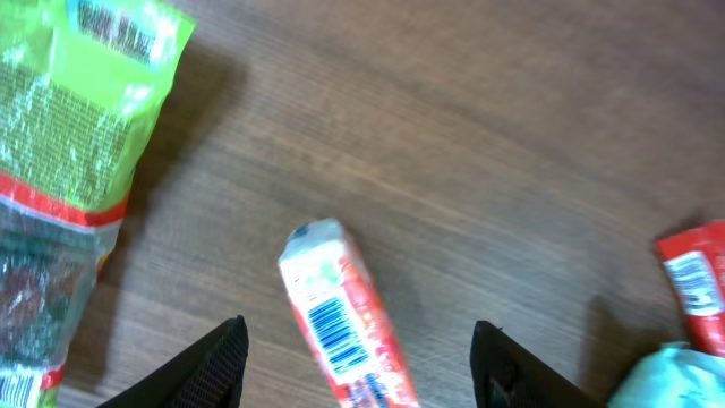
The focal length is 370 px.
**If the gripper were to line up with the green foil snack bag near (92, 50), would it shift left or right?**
left

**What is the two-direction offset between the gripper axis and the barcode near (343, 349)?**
0.005 m left, 0.024 m down

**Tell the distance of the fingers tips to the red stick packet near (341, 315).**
0.027 m

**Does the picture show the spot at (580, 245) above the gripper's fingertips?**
yes

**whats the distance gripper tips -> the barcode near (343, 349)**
0.031 m

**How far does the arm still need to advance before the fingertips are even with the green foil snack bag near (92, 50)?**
0.074 m

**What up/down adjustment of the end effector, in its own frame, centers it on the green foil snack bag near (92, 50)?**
0.066 m up

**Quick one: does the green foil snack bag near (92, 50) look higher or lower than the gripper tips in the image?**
higher

